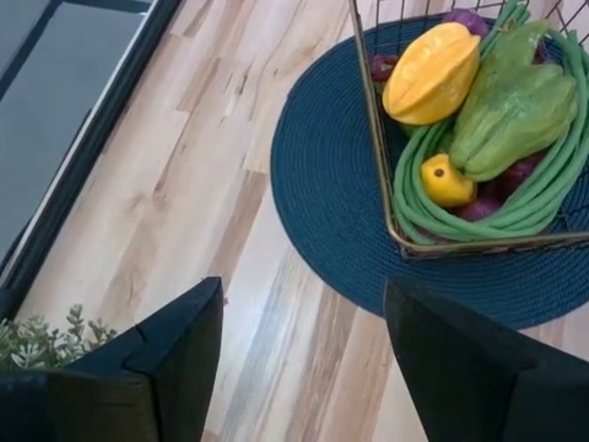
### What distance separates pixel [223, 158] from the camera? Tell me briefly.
474 mm from the camera.

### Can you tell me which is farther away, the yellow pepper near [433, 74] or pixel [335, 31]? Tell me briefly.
Pixel [335, 31].

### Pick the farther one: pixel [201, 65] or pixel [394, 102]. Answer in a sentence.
The farther one is pixel [201, 65].

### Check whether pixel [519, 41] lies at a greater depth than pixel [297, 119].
no

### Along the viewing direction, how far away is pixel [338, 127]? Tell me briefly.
Somewhere near 471 mm.

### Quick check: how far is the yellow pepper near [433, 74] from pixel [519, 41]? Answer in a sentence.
I get 79 mm.

